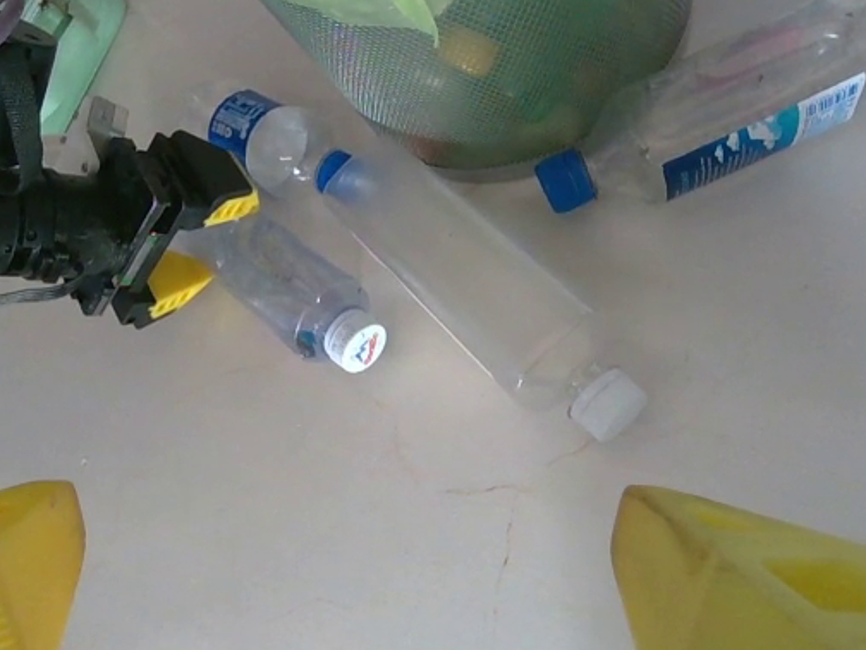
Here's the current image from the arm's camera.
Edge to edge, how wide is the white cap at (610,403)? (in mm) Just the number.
30
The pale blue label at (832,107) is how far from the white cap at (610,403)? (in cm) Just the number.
17
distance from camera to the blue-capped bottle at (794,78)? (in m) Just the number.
0.30
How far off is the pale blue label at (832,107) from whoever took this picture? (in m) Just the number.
0.31
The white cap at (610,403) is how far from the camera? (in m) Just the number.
0.30
